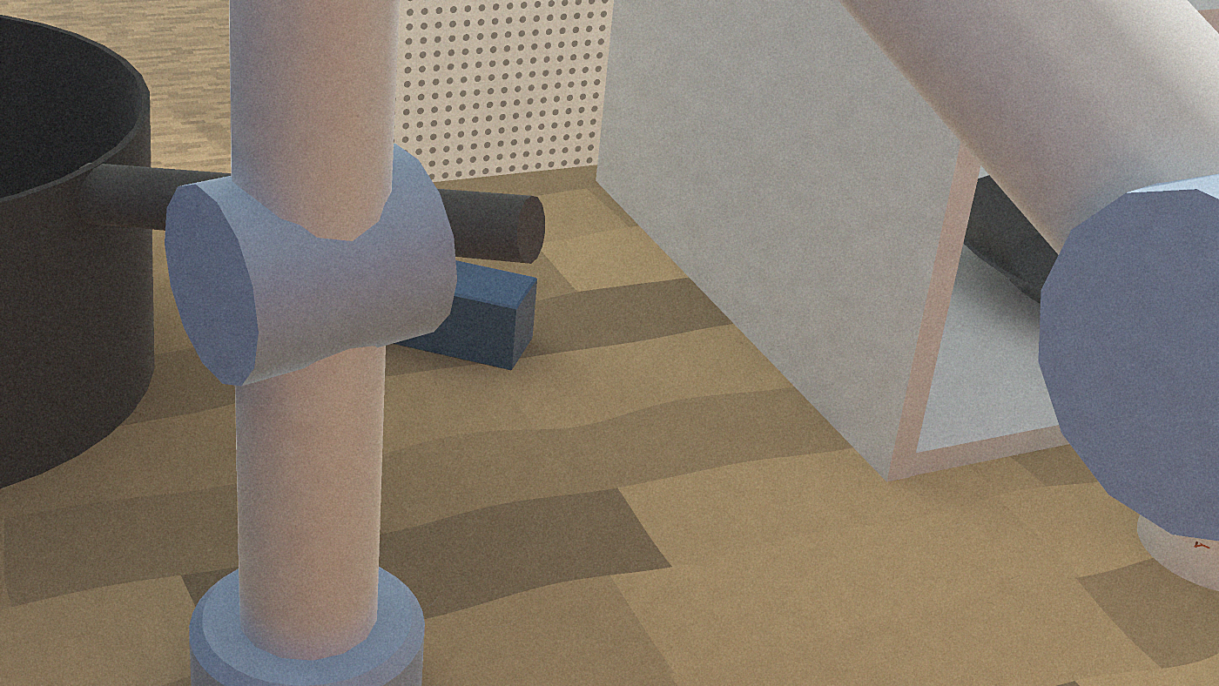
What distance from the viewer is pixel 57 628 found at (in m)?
0.555

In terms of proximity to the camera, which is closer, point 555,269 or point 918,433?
point 918,433

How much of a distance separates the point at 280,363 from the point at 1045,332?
0.747 ft

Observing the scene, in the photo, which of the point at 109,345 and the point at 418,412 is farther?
the point at 418,412

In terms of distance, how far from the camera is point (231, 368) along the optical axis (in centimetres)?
44.3

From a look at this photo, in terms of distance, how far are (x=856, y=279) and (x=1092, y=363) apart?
1.351 ft

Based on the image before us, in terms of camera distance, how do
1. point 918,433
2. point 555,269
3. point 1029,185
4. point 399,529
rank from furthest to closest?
point 555,269 > point 918,433 > point 399,529 > point 1029,185

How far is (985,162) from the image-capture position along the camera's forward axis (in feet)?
0.918

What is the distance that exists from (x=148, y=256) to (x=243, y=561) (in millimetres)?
204

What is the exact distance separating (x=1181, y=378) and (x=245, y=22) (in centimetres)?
24.6

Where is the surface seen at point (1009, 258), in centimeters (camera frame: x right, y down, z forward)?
(19.5, -4.1, 82.2)

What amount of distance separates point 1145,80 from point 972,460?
1.468 ft

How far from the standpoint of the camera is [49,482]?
62.2 cm

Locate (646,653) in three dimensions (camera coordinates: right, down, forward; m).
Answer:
(0.013, 0.105, 0.572)

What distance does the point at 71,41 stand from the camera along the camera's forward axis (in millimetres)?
694

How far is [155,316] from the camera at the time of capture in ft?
2.397

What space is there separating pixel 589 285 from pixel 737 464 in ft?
0.499

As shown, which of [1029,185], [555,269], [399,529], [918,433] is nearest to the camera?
[1029,185]

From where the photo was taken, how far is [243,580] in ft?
1.637

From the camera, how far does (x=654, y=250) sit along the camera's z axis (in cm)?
82.9

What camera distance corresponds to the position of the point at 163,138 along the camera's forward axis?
2336 millimetres

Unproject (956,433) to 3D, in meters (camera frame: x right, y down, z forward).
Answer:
(0.142, 0.037, 0.689)

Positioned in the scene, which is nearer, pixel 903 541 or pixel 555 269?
pixel 903 541
